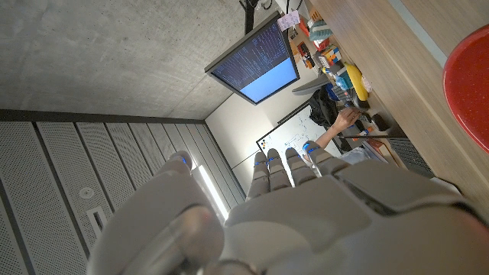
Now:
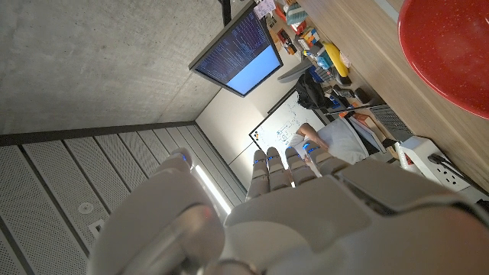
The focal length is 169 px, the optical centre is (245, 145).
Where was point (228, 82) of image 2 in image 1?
[241, 89]
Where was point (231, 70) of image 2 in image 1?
[247, 78]
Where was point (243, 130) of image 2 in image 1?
[251, 136]
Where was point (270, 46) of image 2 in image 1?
[288, 58]
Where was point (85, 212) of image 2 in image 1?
[85, 197]
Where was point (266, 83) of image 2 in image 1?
[280, 94]
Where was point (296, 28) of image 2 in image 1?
[318, 45]
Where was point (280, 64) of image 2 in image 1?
[297, 77]
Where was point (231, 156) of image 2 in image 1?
[236, 161]
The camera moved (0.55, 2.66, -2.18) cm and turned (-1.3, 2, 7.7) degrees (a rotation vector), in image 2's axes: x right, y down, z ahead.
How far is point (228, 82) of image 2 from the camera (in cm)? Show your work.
Same point in image 1: (241, 89)
Lens distortion: small, but non-square pixels can throw off triangulation
Estimated depth ≈ 104.8 cm
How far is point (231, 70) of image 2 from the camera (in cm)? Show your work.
Same point in image 1: (247, 78)
Lens distortion: small, but non-square pixels can throw off triangulation
Estimated depth ≈ 95.1 cm
